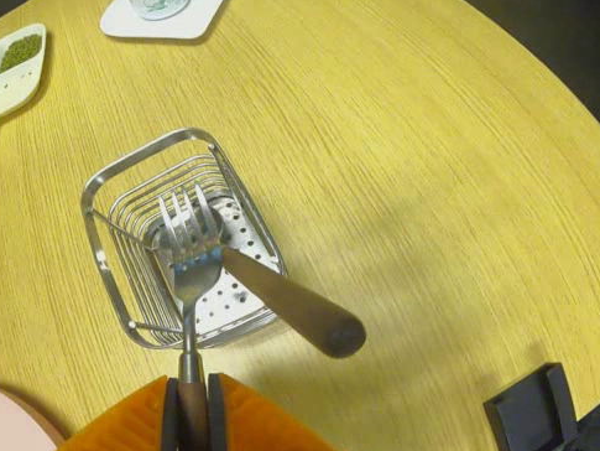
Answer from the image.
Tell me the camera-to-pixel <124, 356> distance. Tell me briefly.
Depth: 9.0 inches.

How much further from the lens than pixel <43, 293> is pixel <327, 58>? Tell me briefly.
Something like 2.4 inches.

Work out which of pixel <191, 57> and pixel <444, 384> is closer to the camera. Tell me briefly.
That's pixel <444, 384>.

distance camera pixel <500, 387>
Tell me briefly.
Close to 7.9 inches.

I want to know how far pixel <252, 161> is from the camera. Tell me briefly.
10.8 inches, roughly.

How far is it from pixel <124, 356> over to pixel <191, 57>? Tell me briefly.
Somewhere around 11.2 inches.

